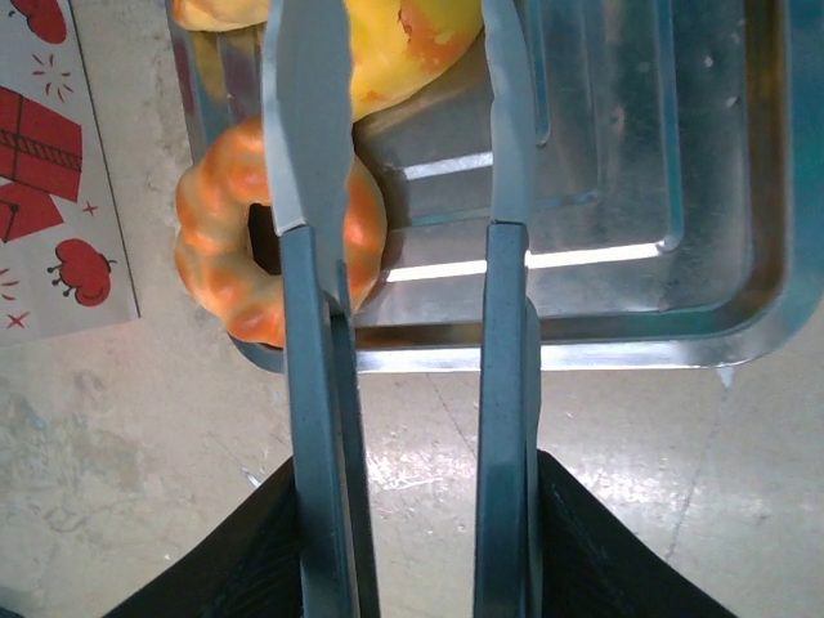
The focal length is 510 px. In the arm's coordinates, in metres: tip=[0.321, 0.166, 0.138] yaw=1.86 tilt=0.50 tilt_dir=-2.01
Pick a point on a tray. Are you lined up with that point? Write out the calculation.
Tray: pixel (618, 155)
Where the gripper would land: (420, 477)
Gap right in the image ≈ 0.030 m
Gap up in the image ≈ 0.072 m
Image right, in the arm's axes = (cos(yaw), sin(yaw)) = (cos(1.86), sin(1.86)) = (-0.285, 0.958)
Image up, in the arm's axes = (-sin(yaw), cos(yaw)) = (-0.958, -0.285)
Move = gap right · image right + gap up · image up = 0.030 · (-0.285, 0.958) + 0.072 · (-0.958, -0.285) = (-0.078, 0.008) m
Target = tip + move = (0.321, 0.166) + (-0.078, 0.008) = (0.243, 0.174) m
Length of the move = √((-0.078)² + 0.008²) = 0.078 m
Lined up (within 0.02 m)? 0.078 ≥ 0.02, so no
